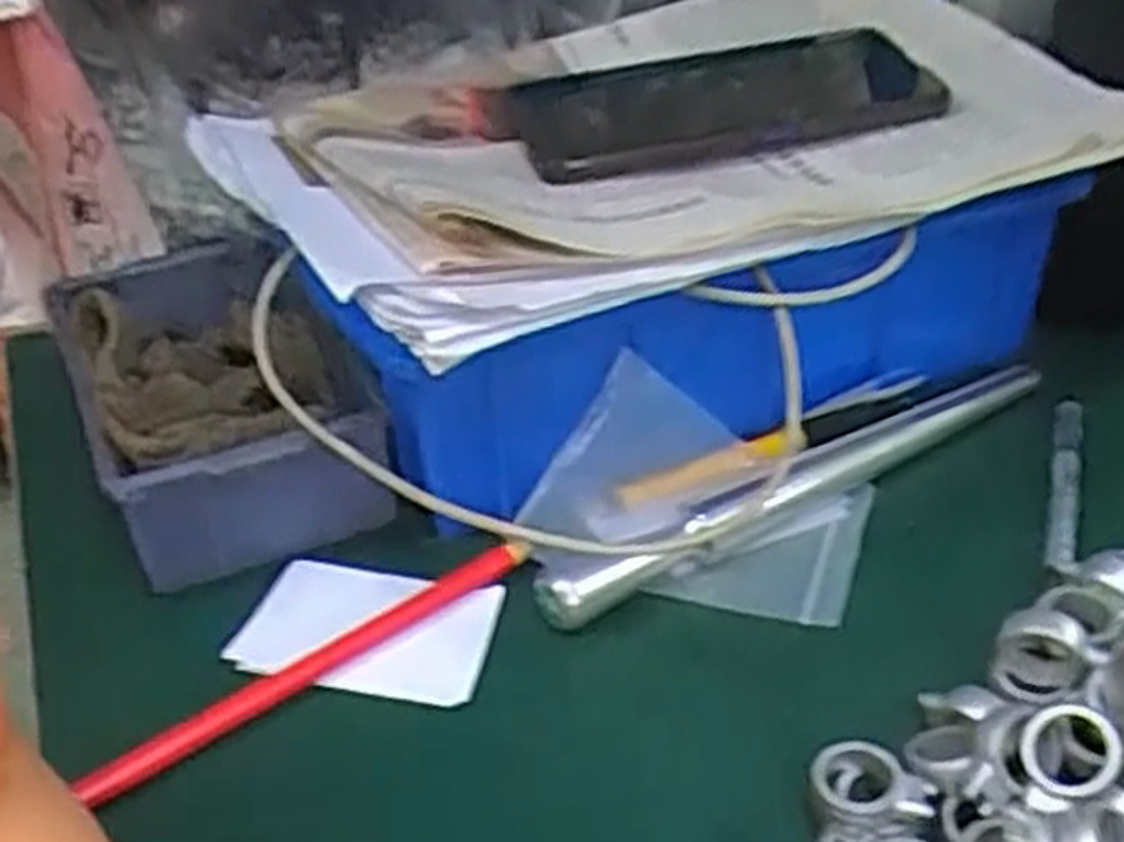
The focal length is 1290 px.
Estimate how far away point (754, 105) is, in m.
0.497
